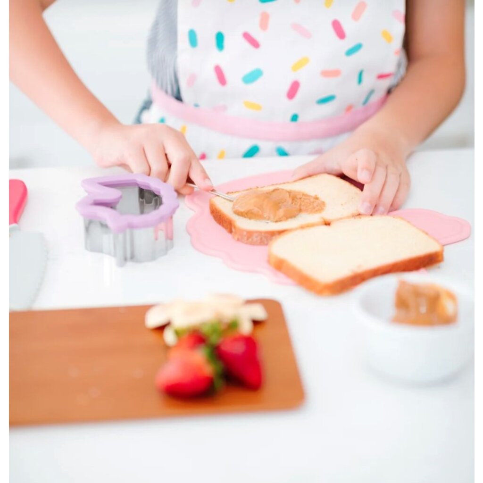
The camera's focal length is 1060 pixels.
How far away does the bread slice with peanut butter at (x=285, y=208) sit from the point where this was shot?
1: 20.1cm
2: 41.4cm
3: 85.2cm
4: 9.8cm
3
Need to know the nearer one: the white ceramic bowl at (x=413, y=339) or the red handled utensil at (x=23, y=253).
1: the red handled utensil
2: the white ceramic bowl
2
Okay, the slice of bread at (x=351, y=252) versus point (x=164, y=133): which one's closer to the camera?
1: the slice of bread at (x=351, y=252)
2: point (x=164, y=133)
1
